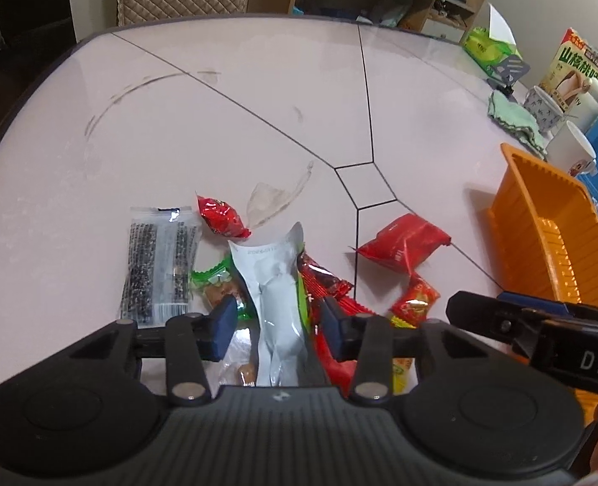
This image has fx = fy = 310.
Depth to the white packet at x=278, y=296, please. A rough figure will do.
=> About 17 centimetres.
camera to point x=405, y=158 distance pls
A rough figure will do.
=> About 30 centimetres.
closest to cam between point x=107, y=410 and point x=152, y=109?
=> Point x=107, y=410.
How far off is point x=60, y=12 from whoever took this picture? A rough figure will do.
=> About 141 centimetres.
